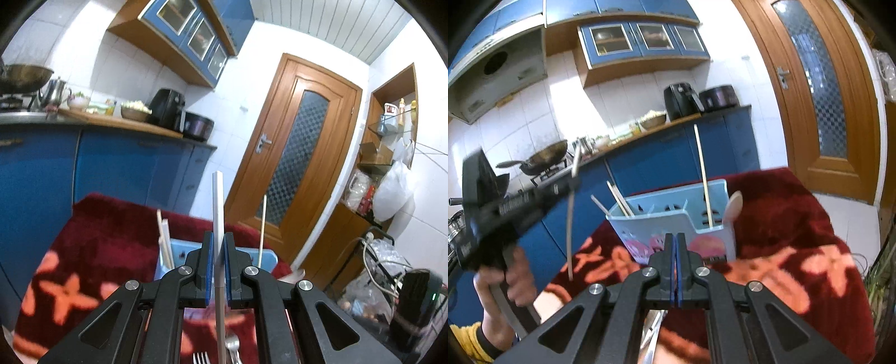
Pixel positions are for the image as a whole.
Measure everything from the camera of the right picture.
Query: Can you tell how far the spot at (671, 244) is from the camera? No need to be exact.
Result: Looks like 11cm.
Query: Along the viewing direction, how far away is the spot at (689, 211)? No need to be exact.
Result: Its depth is about 28cm.
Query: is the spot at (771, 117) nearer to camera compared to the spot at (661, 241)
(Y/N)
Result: N
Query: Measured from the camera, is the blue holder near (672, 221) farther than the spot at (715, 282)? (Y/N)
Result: Y
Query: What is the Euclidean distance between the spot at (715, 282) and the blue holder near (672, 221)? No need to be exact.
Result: About 15cm, straight-line.
